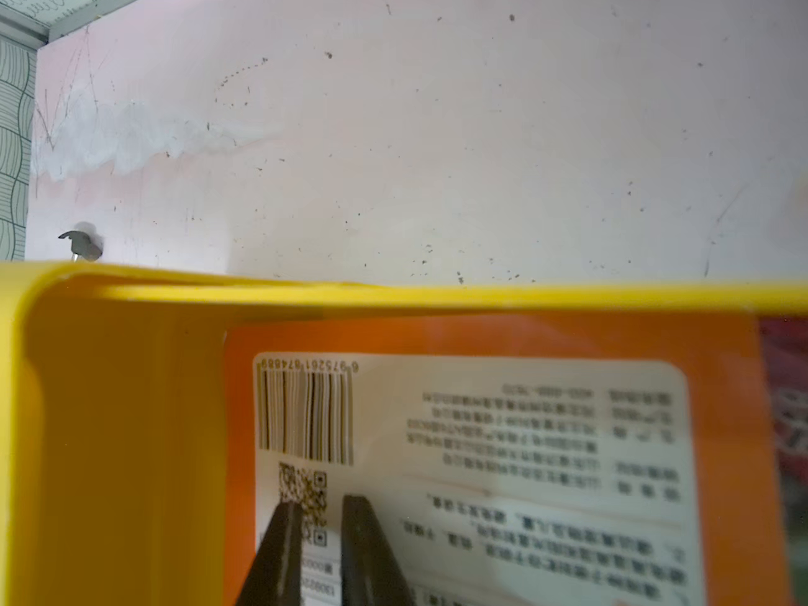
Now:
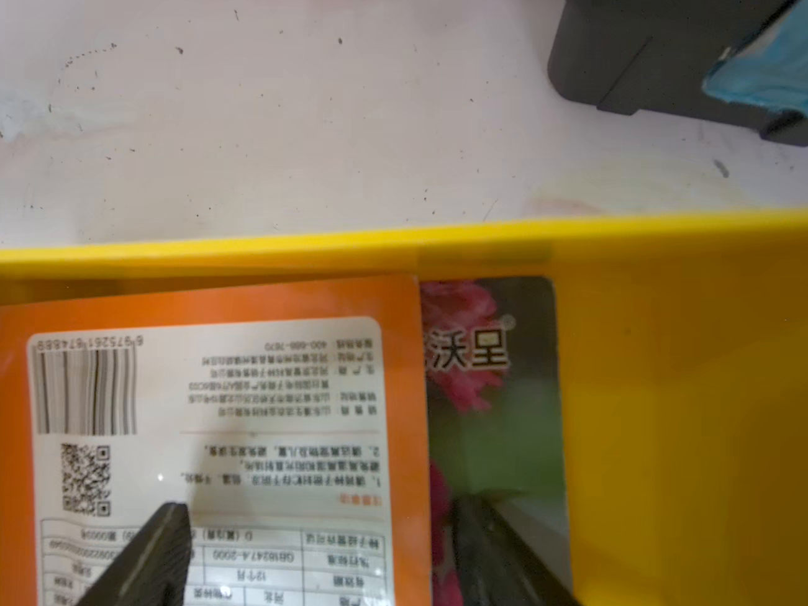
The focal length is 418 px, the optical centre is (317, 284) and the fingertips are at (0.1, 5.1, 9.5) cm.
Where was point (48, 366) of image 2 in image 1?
[269, 384]
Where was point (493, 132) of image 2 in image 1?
[736, 102]
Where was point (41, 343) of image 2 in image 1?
[264, 362]
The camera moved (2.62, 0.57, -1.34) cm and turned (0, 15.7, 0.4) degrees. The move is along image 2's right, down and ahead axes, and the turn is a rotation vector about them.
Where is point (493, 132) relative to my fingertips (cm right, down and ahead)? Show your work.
Same point in image 1: (736, 102)
Lens distortion: small
Corrected for the turn = (736, 102) rotated by (0, -15.7, -0.4) degrees = (551, 134)
Shift in x = 551 − 493 = 58 px
Pixels from centre = 551 − 317 = 234 px
Depth = (focal length × move right − pixels from centre × move ahead) / shift = (418 × 2.62 − 234 × (-1.34)) / 58 = (1095.16 − (-313.56)) / 58 = 1408.72 / 58 = 24.3 cm
Right of the camera ≈ 10.2 cm
Down from the camera ≈ -8.2 cm
From the fingertips = (right, down, depth) − fingertips = (10.2, -8.2, 24.3) − (0.1, 5.1, 9.5) = (10.1, -13.3, 14.8) cm
Between the fingers? no
